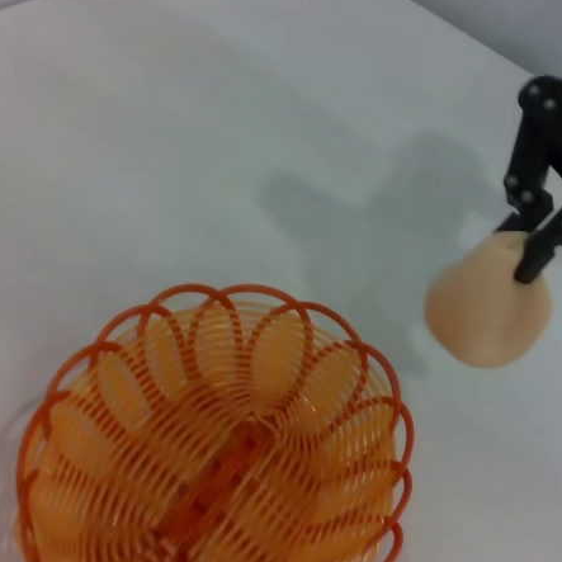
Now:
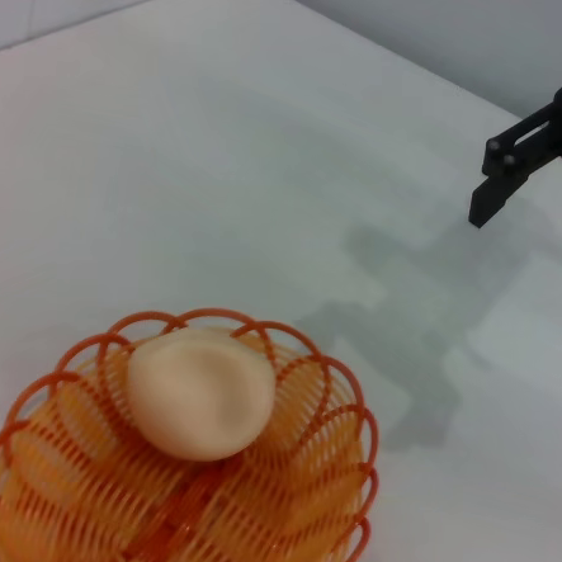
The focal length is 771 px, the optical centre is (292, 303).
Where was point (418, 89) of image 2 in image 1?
[467, 55]
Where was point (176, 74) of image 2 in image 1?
[223, 25]
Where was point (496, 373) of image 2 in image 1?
[530, 364]
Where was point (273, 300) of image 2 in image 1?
[310, 274]
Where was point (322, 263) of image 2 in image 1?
[361, 238]
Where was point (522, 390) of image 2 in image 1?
[554, 383]
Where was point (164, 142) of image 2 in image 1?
[207, 99]
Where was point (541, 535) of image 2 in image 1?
out of view
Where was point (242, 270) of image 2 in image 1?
[280, 241]
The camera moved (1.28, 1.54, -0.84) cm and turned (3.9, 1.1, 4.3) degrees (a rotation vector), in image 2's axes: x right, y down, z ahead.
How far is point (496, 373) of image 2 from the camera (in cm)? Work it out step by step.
In image 1: (530, 364)
Lens distortion: small
Corrected for the turn = (530, 364) rotated by (-3.9, -1.1, -4.3) degrees = (521, 399)
Parallax in y = 399 - 373 = 26 px
Pixels from centre = 399 - 303 = 96 px
Depth = (focal length · move down - pixels from centre · move ahead) / parallax = (771 · 1.54 - 96 · (-0.84)) / 26 = (1187.34 - (-80.64)) / 26 = 1267.98 / 26 = 48.8 cm
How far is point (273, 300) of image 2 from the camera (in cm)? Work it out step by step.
In image 1: (310, 274)
Lens distortion: small
Corrected for the turn = (310, 274) rotated by (-3.9, -1.1, -4.3) degrees = (295, 326)
Parallax in y = 326 - 300 = 26 px
Pixels from centre = 326 - 303 = 23 px
Depth = (focal length · move down - pixels from centre · move ahead) / parallax = (771 · 1.54 - 23 · (-0.84)) / 26 = (1187.34 - (-19.32)) / 26 = 1206.66 / 26 = 46.4 cm
